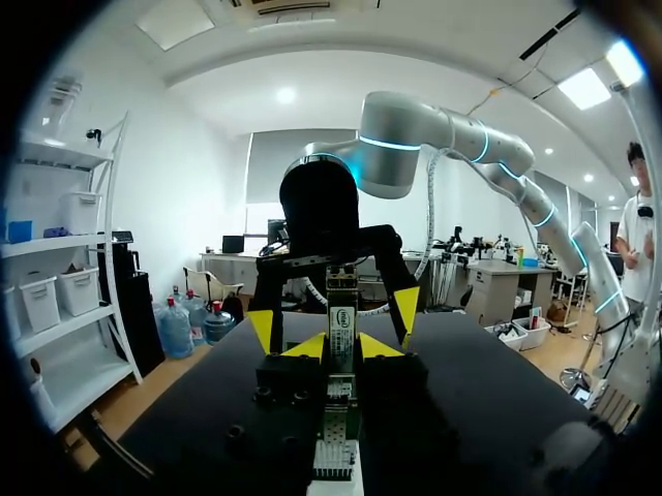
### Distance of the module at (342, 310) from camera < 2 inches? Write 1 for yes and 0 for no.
0

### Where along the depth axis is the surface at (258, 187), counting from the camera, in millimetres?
The camera is 2928 millimetres from the surface at (258, 187).

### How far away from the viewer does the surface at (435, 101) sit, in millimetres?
The depth is 1830 millimetres.

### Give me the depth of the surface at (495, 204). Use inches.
That's 105.2 inches.

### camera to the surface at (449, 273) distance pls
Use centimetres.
About 222.5 centimetres from the camera.

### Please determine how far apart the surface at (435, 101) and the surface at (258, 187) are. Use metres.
My estimate is 2.631 metres.

